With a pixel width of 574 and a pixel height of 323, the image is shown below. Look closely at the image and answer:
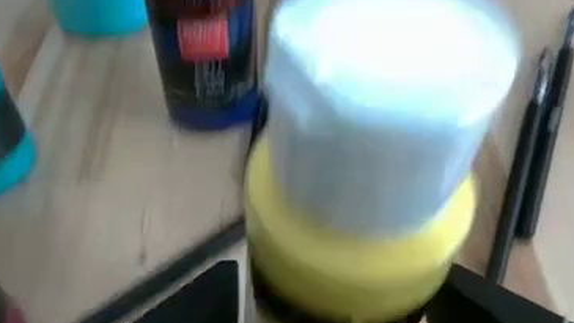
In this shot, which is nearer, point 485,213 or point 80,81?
point 485,213

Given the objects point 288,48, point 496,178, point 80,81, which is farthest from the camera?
point 80,81

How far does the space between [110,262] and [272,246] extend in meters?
0.10

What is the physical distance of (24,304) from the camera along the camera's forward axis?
0.14 m

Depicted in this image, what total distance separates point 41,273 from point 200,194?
0.170 feet

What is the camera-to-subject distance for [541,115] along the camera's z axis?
7.43 inches

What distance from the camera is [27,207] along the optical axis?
16.1 cm

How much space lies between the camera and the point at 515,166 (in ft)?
0.57

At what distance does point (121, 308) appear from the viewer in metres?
0.14

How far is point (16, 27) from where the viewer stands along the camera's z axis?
22.2cm

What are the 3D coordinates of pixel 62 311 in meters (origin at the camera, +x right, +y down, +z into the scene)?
(-0.061, 0.041, 0.138)

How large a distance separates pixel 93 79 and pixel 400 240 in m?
0.17

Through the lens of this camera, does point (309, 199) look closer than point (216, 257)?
Yes

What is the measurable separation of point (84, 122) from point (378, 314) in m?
0.15

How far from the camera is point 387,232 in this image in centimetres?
6.3

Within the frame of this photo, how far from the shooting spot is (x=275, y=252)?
68mm

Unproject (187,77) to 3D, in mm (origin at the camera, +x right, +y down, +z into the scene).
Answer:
(-31, -26, 163)

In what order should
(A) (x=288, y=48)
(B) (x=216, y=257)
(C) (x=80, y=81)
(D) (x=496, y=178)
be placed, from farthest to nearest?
(C) (x=80, y=81), (D) (x=496, y=178), (B) (x=216, y=257), (A) (x=288, y=48)

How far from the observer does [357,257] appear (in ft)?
0.21

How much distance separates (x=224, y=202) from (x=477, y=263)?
80mm

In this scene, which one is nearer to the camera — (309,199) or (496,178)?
(309,199)

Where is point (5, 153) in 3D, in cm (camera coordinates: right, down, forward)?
(-8.6, -0.2, 15.6)

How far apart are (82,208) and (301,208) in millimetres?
117
